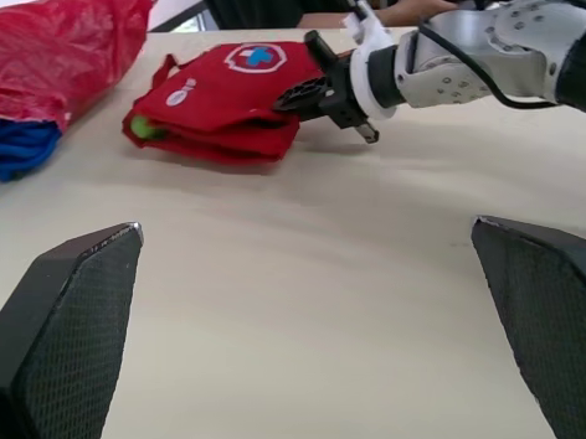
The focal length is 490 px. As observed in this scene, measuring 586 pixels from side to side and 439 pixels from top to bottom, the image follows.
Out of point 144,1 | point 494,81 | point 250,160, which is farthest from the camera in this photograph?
point 144,1

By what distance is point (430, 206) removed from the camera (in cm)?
37.2

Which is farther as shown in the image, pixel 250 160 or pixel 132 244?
pixel 250 160

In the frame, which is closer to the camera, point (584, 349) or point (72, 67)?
point (584, 349)

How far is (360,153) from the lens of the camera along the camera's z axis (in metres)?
0.437

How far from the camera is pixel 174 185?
0.427 metres

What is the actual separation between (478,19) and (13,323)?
34.3cm

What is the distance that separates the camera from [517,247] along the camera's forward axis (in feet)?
0.292

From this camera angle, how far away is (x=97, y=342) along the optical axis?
7.6cm

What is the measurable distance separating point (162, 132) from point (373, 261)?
0.245m

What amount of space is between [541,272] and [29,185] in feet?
1.556

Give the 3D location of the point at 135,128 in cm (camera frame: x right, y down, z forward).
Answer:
(-14.8, -8.6, 44.8)

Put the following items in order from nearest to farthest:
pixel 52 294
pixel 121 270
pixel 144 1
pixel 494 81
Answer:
pixel 52 294
pixel 121 270
pixel 494 81
pixel 144 1

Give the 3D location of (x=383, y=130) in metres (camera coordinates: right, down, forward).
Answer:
(0.085, -0.084, 0.460)

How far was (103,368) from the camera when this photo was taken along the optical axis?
7.8cm

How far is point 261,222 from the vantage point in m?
0.374

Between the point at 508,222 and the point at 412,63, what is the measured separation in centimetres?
28.0

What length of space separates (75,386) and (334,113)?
0.355m

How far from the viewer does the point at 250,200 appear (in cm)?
39.9

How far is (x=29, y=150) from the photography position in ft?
1.491

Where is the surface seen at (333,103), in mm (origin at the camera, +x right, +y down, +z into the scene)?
(32, -93, 390)

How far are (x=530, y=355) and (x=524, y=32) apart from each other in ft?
0.916

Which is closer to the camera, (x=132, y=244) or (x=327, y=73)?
(x=132, y=244)
